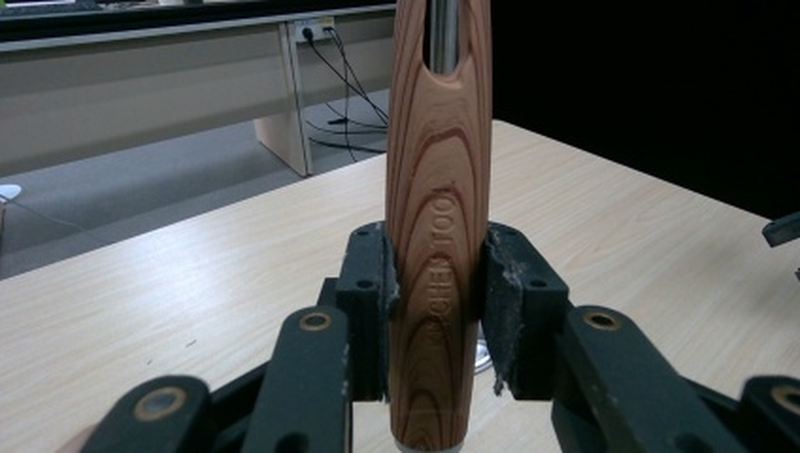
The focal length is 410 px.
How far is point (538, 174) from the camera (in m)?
0.61
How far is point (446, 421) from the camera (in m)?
0.10
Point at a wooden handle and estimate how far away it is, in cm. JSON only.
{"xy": [440, 104], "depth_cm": 8.4}
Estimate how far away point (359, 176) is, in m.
0.61
